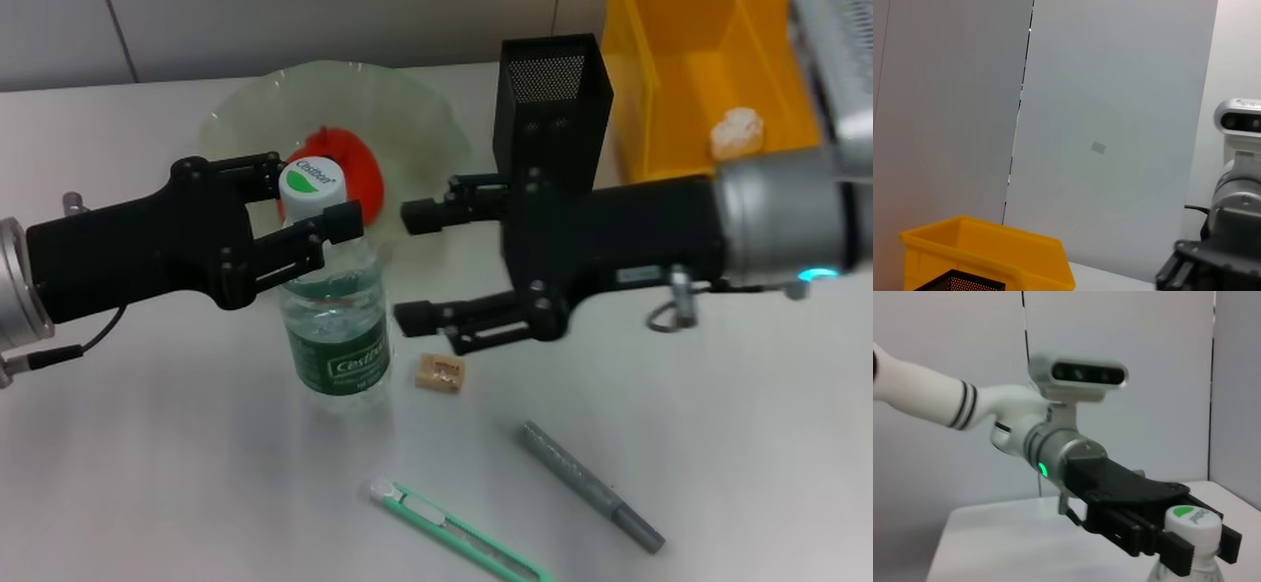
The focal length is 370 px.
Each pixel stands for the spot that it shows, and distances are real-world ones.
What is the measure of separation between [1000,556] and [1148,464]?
41.6 centimetres

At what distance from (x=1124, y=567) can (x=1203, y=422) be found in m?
0.439

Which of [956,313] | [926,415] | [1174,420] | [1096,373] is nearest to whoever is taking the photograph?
[1096,373]

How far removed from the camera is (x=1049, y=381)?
0.278 meters

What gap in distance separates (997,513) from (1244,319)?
596 millimetres

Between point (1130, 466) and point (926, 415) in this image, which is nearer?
point (926, 415)

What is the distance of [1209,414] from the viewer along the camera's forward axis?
0.837 meters

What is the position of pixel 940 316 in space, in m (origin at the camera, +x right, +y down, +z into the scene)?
(-0.246, -0.226, 0.695)

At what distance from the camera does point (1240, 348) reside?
712mm

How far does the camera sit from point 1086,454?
28.6cm

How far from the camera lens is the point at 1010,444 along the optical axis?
0.368 metres

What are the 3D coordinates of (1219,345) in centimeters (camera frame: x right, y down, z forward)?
(31.1, -19.3, 77.7)

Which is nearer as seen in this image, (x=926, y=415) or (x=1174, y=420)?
(x=926, y=415)

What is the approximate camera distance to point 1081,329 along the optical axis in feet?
2.433

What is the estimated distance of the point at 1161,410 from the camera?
2.678 feet

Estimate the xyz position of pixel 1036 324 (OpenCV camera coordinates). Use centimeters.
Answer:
(-6.9, -22.2, 72.5)

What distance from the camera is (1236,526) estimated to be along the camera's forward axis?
63.6 centimetres

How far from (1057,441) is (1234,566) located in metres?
0.380

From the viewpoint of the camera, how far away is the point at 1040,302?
0.715 metres

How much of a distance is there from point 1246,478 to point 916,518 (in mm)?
691

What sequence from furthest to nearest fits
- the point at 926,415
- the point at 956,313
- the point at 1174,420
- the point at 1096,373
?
the point at 1174,420 > the point at 956,313 > the point at 926,415 > the point at 1096,373

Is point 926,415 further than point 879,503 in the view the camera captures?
No

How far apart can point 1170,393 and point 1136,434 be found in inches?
4.61
